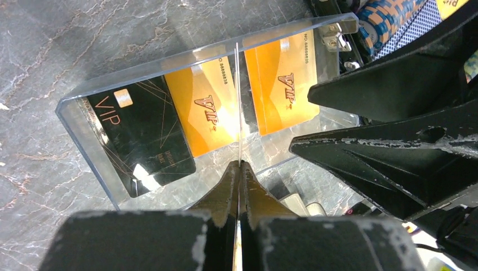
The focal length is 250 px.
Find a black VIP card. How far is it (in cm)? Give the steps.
Location: (140, 135)
Edges: (121, 87), (162, 185)
Apparent size = sqrt((162 - 121)^2 + (185 - 87)^2) = 106 px
Actual size: about 8.0 cm
Depth = focal length * actual size / apparent size = 250 * 8.0 / 106 = 18.9 cm
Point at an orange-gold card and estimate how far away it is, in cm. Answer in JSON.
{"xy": [281, 60], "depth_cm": 20.6}
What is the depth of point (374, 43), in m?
0.219
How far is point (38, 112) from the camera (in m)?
0.170
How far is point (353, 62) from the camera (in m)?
0.216
